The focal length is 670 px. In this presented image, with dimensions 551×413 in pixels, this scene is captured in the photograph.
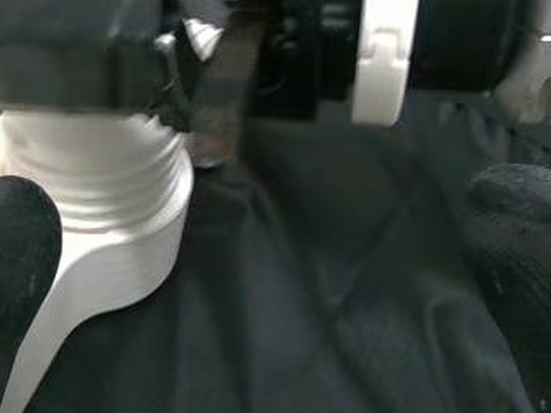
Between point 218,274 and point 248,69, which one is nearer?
point 248,69

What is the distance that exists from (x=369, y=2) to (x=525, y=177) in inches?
1.77

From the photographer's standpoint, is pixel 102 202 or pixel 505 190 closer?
pixel 505 190

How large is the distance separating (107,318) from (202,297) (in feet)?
0.10

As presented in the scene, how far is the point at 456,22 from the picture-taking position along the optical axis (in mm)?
132

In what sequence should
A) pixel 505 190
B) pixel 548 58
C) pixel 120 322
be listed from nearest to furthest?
1. pixel 505 190
2. pixel 548 58
3. pixel 120 322

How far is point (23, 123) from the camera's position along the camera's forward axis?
0.15 metres

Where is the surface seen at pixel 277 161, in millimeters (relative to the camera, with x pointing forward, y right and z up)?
(253, 1, 17)

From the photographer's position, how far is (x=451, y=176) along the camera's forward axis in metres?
0.27

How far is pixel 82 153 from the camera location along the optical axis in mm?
156

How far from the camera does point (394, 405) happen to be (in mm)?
193

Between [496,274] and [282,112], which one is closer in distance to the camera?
[496,274]

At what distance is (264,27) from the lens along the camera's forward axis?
13.2cm

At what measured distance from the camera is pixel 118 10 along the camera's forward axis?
110 mm

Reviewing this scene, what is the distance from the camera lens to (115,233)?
0.17 meters

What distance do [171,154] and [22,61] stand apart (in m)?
0.07

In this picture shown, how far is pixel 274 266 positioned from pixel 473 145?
0.12 metres

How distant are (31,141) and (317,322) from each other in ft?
0.33

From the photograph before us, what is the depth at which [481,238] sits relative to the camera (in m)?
0.10

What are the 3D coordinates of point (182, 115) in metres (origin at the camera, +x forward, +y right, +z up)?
(0.119, -0.017, 0.017)

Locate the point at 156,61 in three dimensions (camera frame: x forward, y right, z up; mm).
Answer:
(111, -20, 25)

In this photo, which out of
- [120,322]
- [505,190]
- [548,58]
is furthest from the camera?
[120,322]

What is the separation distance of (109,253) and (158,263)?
0.02 metres
